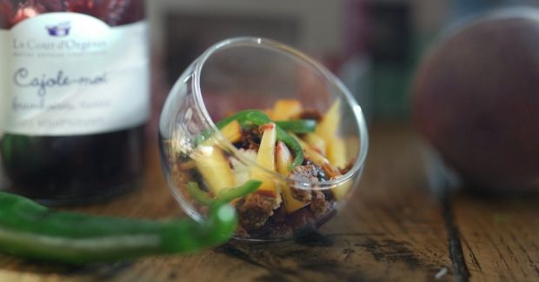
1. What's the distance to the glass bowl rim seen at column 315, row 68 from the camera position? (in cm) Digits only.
45.0
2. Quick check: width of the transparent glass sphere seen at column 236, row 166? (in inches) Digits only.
3.0
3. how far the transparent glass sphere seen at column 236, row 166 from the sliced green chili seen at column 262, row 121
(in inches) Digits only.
1.0
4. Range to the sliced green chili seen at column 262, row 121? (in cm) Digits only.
39.9
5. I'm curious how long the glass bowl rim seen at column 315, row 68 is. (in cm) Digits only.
7.6
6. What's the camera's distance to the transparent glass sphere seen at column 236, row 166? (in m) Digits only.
0.381
